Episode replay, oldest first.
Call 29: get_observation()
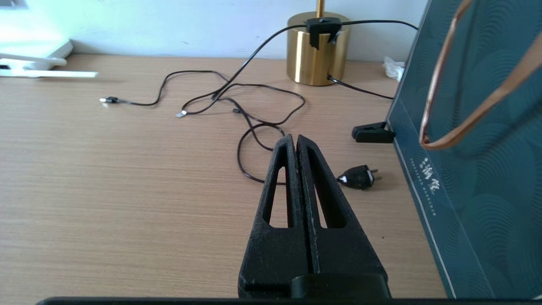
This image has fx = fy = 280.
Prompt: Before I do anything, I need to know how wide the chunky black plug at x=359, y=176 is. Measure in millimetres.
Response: 41 millimetres

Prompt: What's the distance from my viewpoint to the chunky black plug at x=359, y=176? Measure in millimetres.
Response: 358 millimetres

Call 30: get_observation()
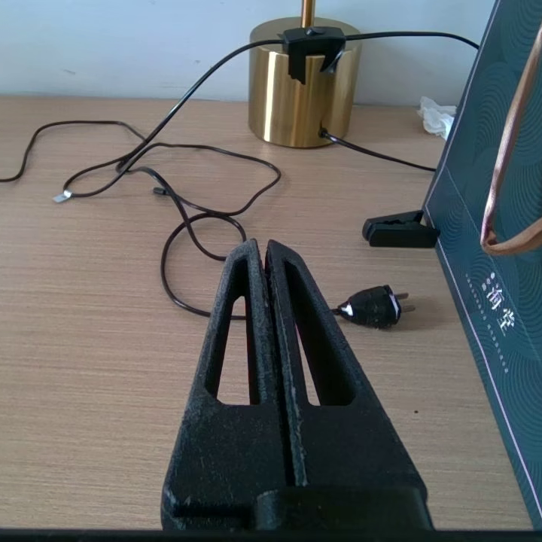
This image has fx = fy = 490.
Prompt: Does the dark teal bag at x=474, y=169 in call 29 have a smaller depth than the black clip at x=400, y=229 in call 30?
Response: yes

